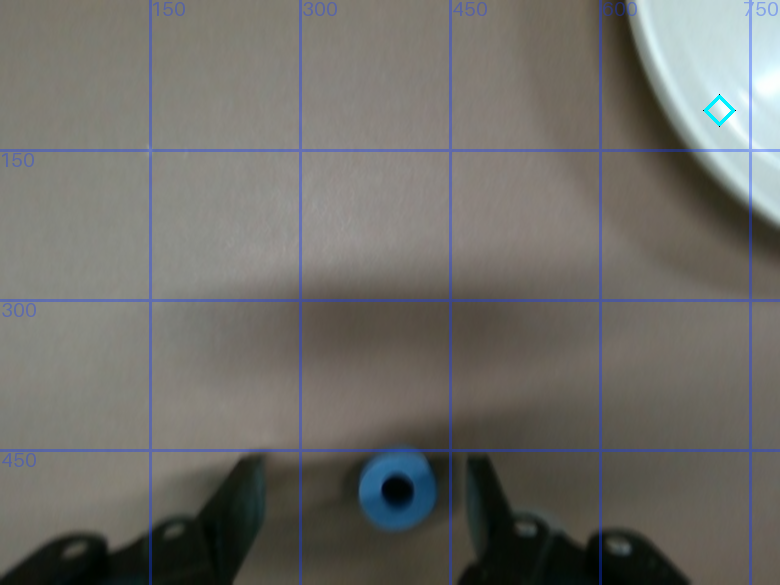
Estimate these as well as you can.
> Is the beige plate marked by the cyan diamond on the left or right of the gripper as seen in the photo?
right
